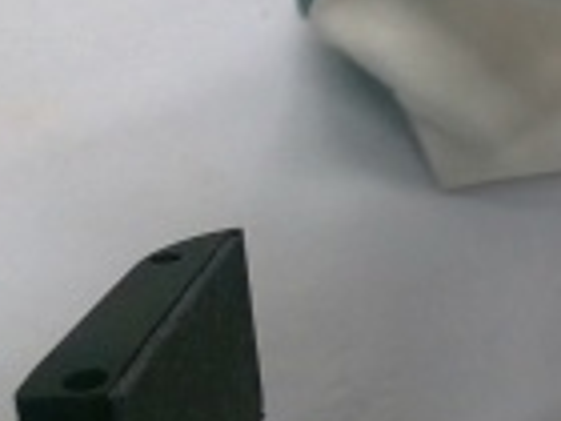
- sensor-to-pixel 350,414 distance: 149 mm.
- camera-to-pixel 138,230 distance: 180 mm.
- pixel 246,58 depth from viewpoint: 209 mm.
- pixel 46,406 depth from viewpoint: 77 mm.
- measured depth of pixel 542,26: 152 mm.
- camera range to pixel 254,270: 171 mm.
